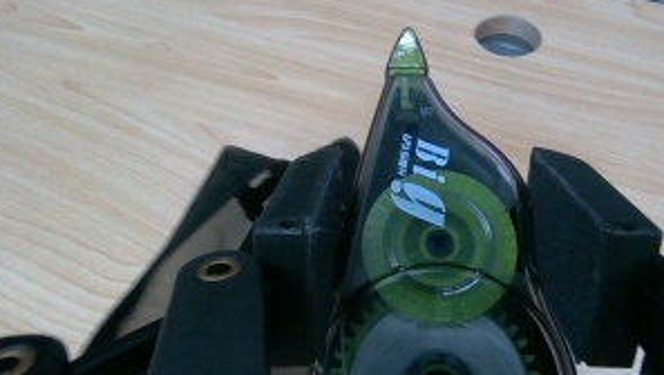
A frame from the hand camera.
| the point at (374,324) depth value | 81 mm |
| nearest pick (the point at (130,166), the point at (137,56)) | the point at (130,166) |
| the point at (130,166) to the point at (488,41) straight line | 260 mm |
| depth of the point at (488,41) | 349 mm |
| measured depth of the point at (638,141) | 278 mm |
| lens-to-point at (289,233) distance | 72 mm |
